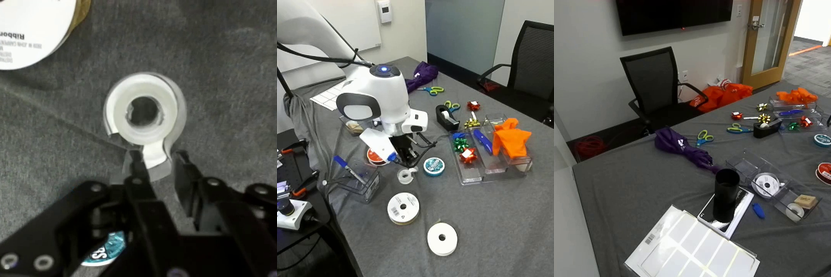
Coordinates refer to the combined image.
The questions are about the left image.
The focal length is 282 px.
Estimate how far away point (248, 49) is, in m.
0.204
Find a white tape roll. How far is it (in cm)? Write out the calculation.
Location: (148, 134)
Edges: (128, 142), (181, 91)
Span in pixels = √((181 - 128)² + (142 - 91)²) = 74 px
Actual span ≈ 5.5 cm
Distance from the camera = focal length · actual span / span in pixels = 282 · 5.5 / 74 = 21.0 cm
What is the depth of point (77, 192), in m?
0.117
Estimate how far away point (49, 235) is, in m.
0.092
